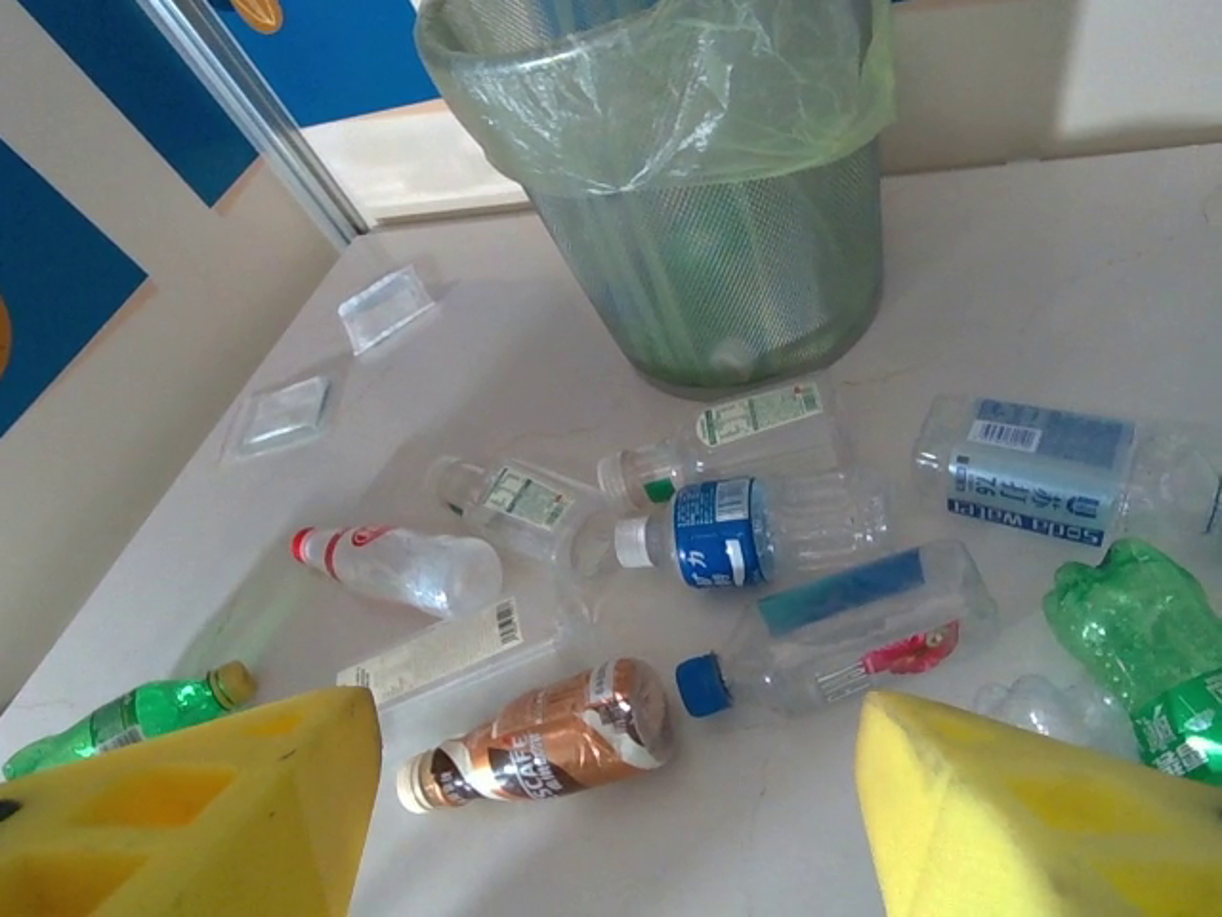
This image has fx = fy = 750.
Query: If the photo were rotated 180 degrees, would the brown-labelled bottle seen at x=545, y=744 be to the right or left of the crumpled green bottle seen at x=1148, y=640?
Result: right
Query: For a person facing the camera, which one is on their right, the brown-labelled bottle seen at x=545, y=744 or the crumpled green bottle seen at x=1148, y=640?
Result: the brown-labelled bottle
